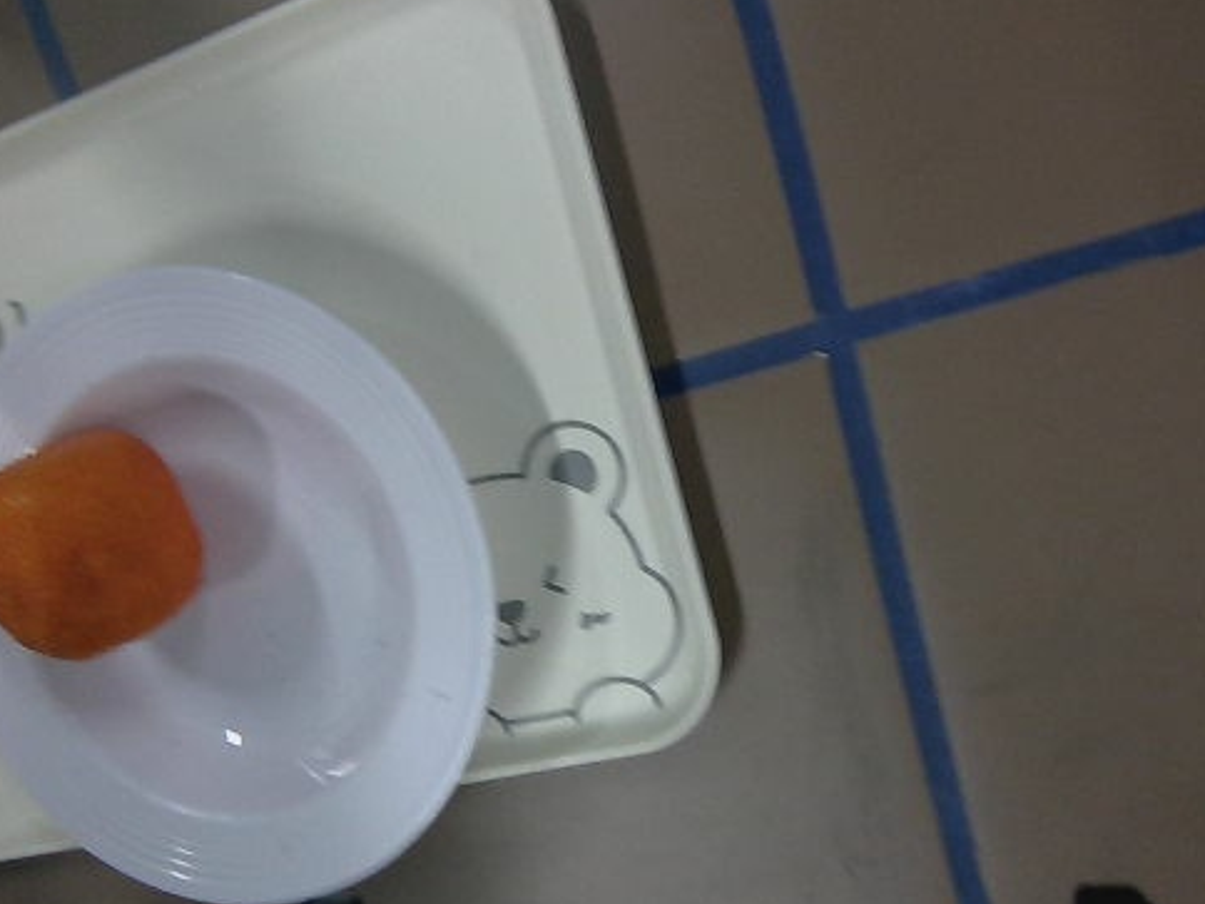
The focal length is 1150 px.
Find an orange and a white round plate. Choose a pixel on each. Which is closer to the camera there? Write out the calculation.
Orange: at (80, 549), depth ≈ 36.7 cm
White round plate: at (247, 758), depth ≈ 43.3 cm
Comparison: 36.7 < 43.3
Closer to the camera: orange
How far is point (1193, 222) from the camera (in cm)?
31.7
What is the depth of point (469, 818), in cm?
41.3
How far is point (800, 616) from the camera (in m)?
0.365
